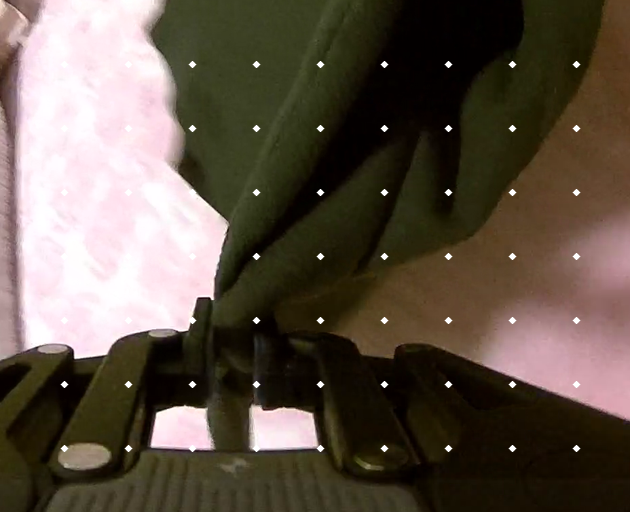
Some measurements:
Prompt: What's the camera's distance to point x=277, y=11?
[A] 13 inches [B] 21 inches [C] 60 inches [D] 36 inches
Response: A

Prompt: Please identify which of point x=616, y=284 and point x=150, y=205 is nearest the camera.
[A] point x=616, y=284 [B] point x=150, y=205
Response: A

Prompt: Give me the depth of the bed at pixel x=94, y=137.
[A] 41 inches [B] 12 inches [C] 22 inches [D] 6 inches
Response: C

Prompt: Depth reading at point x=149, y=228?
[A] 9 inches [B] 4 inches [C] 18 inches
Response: C

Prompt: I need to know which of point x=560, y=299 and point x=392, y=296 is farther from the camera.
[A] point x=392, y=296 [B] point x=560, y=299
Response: A

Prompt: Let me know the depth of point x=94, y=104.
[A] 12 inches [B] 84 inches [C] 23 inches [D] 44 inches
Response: C

